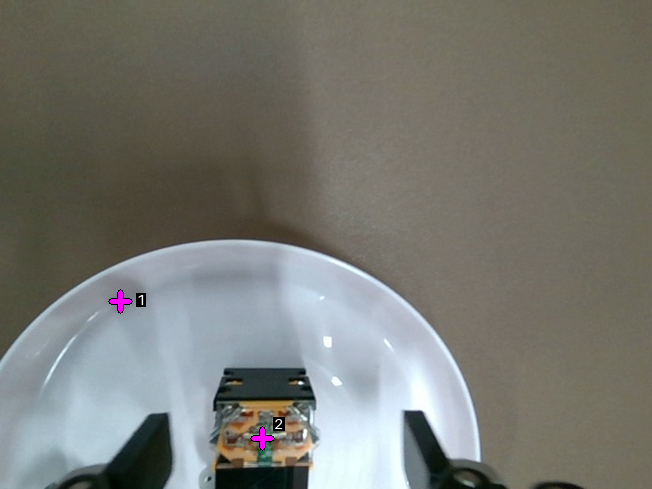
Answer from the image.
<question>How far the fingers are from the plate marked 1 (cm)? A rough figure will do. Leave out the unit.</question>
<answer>7</answer>
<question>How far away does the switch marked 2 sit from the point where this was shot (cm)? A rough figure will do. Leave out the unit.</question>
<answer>15</answer>
